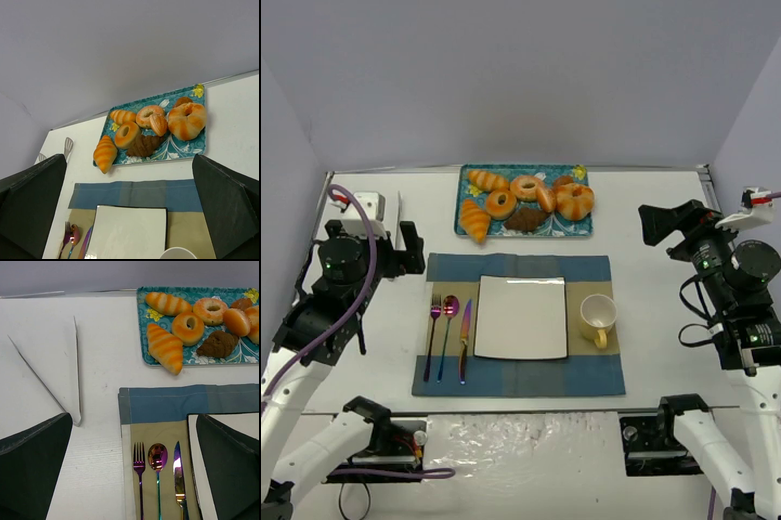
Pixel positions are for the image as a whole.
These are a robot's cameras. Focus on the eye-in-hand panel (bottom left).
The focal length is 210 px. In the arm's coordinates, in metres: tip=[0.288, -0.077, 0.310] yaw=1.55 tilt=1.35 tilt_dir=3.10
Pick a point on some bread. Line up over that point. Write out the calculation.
Bread: pixel (167, 349)
Going straight down, the gripper lands at: (126, 470)
Offset right in the image ≈ 0.080 m
Offset up in the image ≈ 0.249 m
Image right, in the arm's axes = (cos(yaw), sin(yaw)) = (cos(1.55), sin(1.55)) = (0.021, 1.000)
Image up, in the arm's axes = (-sin(yaw), cos(yaw)) = (-1.000, 0.021)
Move = offset right * image right + offset up * image up = 0.080 * (0.021, 1.000) + 0.249 * (-1.000, 0.021) = (-0.247, 0.085) m
Target = tip + move = (0.288, -0.077) + (-0.247, 0.085) = (0.041, 0.008) m
Distance to move = sqrt((-0.247)^2 + 0.085^2) = 0.261 m
Already lined up (within 0.02 m)? 0.261 >= 0.02, so no
